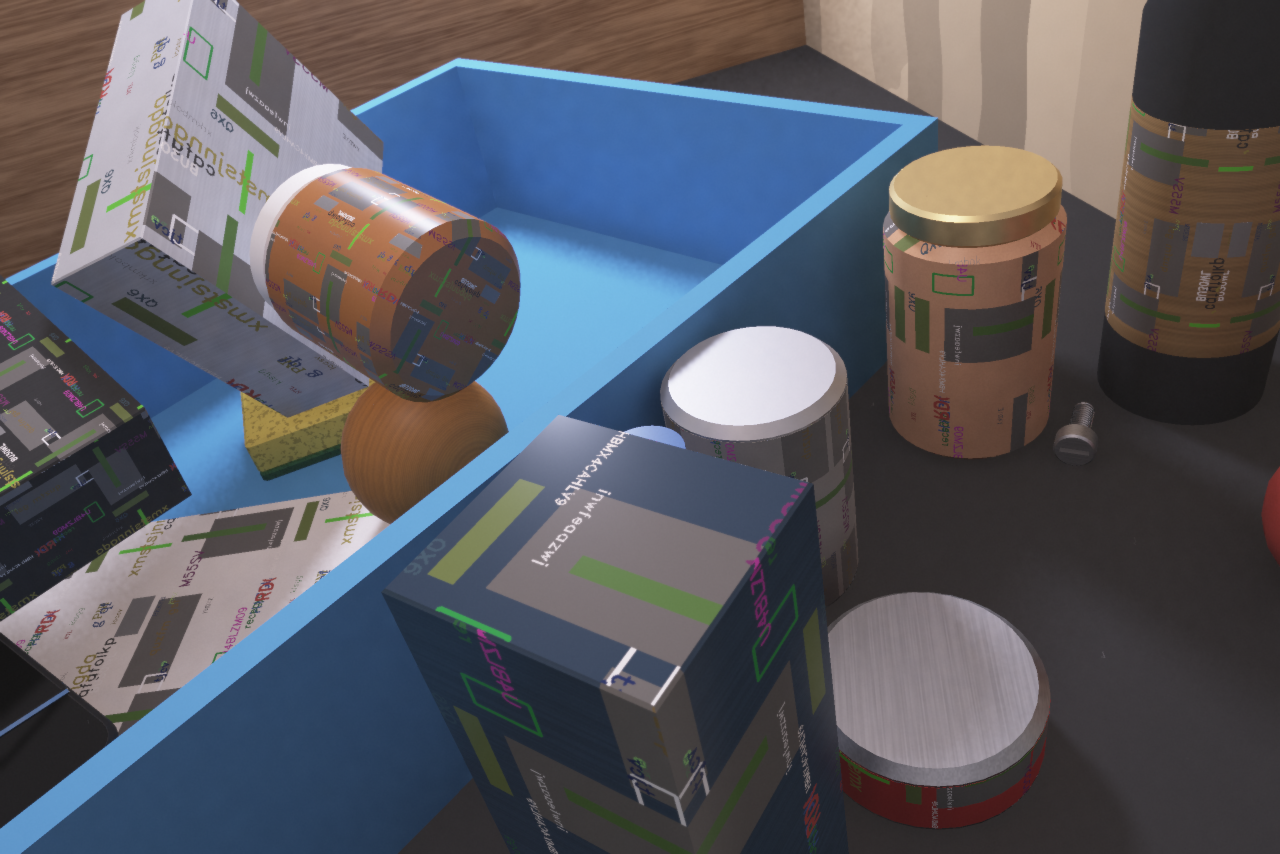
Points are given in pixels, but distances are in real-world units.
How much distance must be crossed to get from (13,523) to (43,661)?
11.3 centimetres

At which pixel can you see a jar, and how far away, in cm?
(387, 279), 40.4 cm

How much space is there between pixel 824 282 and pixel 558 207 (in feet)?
1.087

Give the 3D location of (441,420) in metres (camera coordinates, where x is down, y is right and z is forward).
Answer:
(-0.003, -0.092, 0.463)

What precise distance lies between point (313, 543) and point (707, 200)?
0.330 metres

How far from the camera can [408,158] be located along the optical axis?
2.438 feet

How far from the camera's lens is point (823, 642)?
0.819ft

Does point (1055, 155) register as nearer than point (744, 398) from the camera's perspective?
No

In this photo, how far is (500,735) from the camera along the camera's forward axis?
0.231m

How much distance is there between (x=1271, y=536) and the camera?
0.384m

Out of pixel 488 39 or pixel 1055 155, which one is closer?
pixel 1055 155

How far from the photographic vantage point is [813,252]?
0.472 metres

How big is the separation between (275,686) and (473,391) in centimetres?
20.0

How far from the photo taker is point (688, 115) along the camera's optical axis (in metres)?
0.623

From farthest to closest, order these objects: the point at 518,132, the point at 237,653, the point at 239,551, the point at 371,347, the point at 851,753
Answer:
the point at 518,132
the point at 239,551
the point at 371,347
the point at 851,753
the point at 237,653

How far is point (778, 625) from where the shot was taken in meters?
0.221

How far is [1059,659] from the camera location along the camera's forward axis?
1.293 ft

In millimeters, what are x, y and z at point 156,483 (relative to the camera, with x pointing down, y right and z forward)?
(25, -216, 446)
